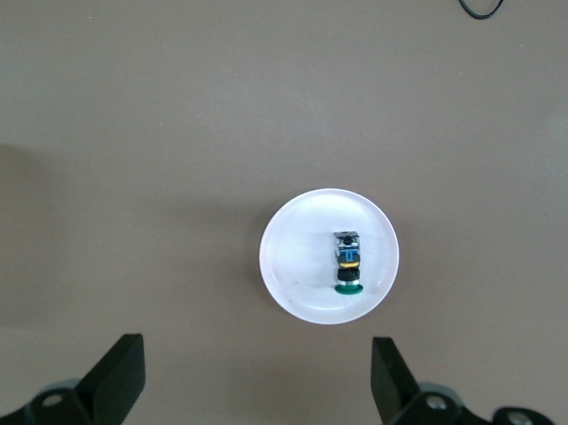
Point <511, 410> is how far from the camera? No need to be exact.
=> about 0.10 m
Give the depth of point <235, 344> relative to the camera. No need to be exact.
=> about 0.56 m
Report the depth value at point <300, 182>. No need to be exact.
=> about 0.52 m
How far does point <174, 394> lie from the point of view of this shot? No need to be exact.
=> about 0.57 m
